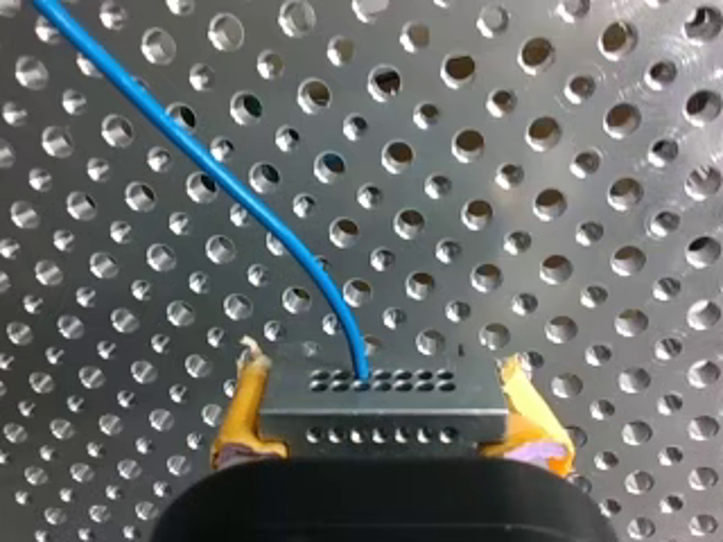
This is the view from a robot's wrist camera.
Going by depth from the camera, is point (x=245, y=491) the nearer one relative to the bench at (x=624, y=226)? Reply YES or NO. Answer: YES
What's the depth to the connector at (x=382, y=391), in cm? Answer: 12.3 centimetres
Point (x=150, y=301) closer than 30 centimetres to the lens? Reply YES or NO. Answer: YES
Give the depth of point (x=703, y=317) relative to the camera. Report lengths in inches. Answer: 8.0 inches
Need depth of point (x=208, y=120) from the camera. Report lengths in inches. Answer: 7.8 inches
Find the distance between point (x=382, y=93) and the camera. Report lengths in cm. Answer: 19.1 centimetres
